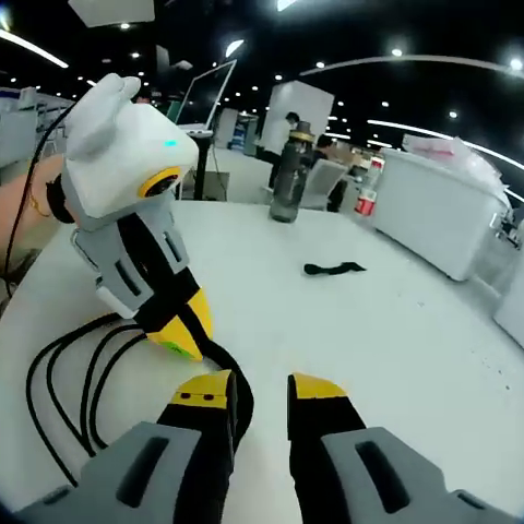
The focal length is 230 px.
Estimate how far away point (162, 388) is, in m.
0.141
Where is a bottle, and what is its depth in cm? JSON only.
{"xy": [296, 157], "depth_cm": 47.7}
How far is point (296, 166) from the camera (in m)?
0.486
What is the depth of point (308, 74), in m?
3.475
